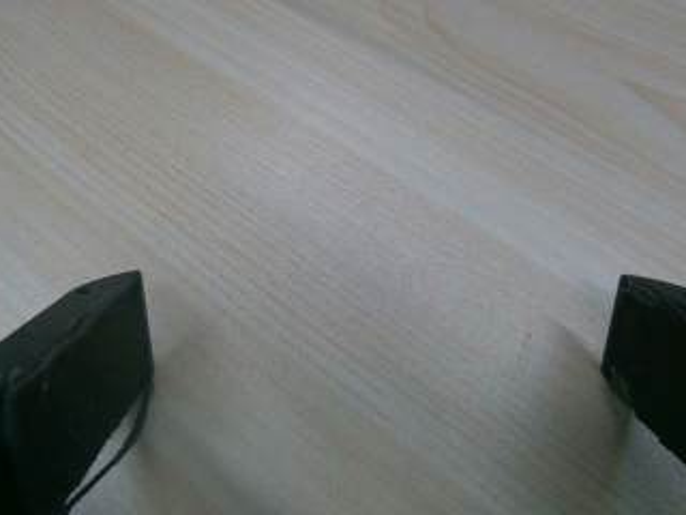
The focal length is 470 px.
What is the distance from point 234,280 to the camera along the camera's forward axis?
4.23 inches

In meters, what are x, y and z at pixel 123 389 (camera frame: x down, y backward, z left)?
(0.021, -0.075, 0.036)

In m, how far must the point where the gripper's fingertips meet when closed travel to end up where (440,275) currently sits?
0.017

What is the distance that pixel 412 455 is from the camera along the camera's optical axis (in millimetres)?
91

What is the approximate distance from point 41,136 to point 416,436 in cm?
12.4

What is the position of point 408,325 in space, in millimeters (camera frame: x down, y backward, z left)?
(15, -103, -14)

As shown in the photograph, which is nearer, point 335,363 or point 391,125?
point 335,363

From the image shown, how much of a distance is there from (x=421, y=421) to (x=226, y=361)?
0.139ft

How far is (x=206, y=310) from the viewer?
0.104 m

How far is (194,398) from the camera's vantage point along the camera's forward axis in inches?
3.77

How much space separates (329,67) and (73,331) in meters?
0.106

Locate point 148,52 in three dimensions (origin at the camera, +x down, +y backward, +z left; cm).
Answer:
(-6.3, -14.1, 5.9)

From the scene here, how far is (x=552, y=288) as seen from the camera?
0.108 metres

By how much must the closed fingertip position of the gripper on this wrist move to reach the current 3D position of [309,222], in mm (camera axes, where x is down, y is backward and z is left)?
(-15, -2, 15)

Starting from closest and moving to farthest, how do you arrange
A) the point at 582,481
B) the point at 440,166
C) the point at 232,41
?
the point at 582,481
the point at 440,166
the point at 232,41

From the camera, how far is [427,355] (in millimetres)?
100

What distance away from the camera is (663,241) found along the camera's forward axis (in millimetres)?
114

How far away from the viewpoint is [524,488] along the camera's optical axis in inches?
3.51

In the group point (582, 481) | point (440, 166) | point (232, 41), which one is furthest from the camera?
point (232, 41)

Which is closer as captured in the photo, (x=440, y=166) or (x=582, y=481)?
(x=582, y=481)

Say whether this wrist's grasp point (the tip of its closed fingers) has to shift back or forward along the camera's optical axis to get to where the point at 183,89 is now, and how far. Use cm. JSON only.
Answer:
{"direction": "forward", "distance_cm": 2.2}

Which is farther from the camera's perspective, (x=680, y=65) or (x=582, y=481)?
(x=680, y=65)

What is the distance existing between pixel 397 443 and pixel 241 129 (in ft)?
0.292

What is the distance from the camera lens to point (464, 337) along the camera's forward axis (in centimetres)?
10.2

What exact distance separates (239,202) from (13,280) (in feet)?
0.181

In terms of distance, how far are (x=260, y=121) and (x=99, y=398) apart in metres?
0.086

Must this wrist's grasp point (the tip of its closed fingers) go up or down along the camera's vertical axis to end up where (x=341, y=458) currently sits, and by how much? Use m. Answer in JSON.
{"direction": "down", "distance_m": 0.033}
